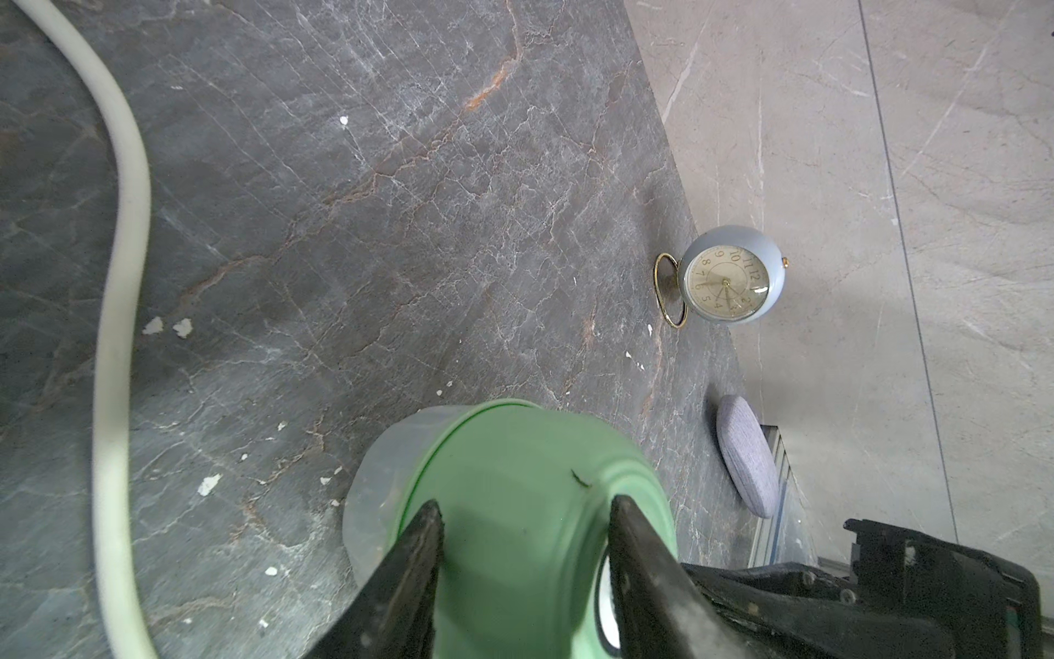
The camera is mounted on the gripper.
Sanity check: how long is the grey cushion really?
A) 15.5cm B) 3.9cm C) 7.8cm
A) 15.5cm
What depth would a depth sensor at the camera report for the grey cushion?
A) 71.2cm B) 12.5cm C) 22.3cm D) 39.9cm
D) 39.9cm
